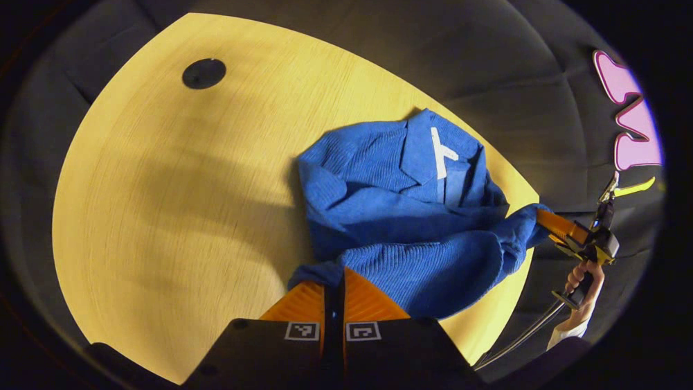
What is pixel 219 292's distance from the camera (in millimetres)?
183

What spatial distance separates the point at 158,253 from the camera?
16.1 centimetres

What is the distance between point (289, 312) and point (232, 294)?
14.7 centimetres

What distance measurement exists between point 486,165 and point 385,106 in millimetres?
281

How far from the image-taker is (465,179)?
0.36 metres

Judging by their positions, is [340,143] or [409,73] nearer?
[340,143]

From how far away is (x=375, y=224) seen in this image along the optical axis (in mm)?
256

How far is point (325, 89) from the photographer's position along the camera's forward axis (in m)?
0.27

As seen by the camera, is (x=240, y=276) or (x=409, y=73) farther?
(x=409, y=73)

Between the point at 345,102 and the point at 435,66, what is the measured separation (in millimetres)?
162

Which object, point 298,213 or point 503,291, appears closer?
point 298,213

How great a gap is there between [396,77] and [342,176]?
24.6 cm

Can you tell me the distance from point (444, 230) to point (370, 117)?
217 mm

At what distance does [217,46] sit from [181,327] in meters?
0.42

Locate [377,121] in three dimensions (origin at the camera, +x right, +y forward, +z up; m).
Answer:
(0.044, 0.289, 0.115)

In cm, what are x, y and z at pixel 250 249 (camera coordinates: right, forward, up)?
(-9.8, 20.7, -6.5)

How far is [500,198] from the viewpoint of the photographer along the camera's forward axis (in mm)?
377

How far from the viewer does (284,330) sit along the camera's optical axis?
0.225 ft

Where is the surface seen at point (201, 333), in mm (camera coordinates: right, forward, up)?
(-158, 160, -178)

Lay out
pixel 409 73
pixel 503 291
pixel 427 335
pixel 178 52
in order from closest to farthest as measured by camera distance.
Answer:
pixel 427 335 < pixel 178 52 < pixel 409 73 < pixel 503 291

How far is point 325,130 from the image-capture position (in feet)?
0.87

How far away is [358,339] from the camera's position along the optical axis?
6.5 cm

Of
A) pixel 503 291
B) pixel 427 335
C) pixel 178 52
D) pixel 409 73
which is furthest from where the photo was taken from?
pixel 503 291
